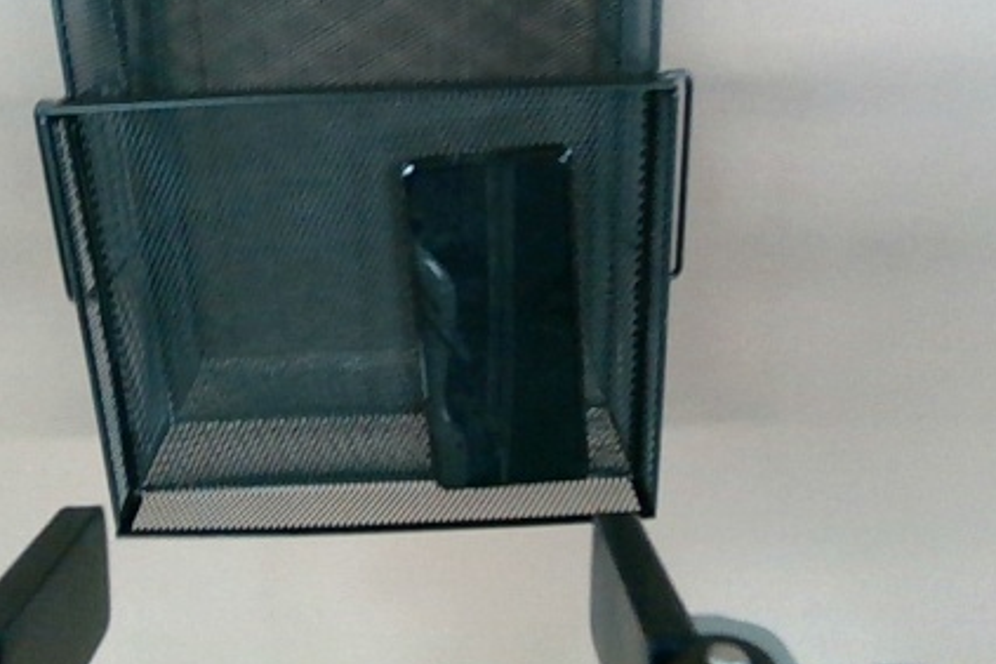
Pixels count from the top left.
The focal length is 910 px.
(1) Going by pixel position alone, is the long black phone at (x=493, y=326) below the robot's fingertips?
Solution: no
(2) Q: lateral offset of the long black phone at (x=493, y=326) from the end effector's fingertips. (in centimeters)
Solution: 4.5 centimetres to the right
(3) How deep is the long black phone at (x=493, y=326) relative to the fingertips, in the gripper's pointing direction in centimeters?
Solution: around 22.9 centimetres
